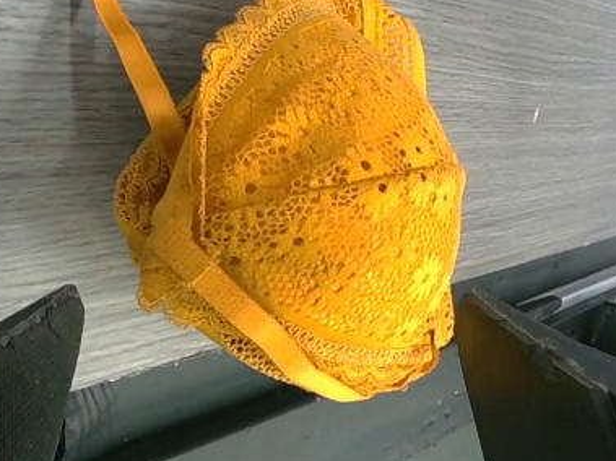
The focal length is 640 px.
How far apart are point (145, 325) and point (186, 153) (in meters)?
0.084

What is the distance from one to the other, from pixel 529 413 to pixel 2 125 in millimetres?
151

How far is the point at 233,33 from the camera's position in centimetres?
17.7

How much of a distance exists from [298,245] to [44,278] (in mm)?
85

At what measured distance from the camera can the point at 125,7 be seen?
192mm

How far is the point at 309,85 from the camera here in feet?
0.566

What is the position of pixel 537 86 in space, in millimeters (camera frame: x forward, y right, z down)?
(382, 136, -86)

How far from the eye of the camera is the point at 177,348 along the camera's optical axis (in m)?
0.237

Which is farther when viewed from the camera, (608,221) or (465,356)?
(608,221)

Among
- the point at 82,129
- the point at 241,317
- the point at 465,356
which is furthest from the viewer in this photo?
the point at 82,129

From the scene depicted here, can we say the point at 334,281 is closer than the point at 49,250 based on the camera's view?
Yes

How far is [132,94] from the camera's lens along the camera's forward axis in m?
0.200

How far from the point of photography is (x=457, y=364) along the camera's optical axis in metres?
0.390

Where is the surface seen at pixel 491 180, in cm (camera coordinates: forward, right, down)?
(36.9, 10.5, -2.9)

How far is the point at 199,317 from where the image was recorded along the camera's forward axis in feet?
0.568

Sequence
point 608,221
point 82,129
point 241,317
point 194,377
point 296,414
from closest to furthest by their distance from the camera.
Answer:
point 241,317 → point 82,129 → point 194,377 → point 296,414 → point 608,221

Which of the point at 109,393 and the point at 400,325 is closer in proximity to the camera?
the point at 400,325

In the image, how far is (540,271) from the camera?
1.488 feet

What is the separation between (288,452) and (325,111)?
7.23 inches

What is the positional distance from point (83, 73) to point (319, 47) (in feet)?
0.231

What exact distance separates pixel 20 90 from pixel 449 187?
12.5 centimetres

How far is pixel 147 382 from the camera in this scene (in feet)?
0.774

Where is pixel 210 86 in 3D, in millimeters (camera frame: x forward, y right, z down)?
(165, -25, -37)
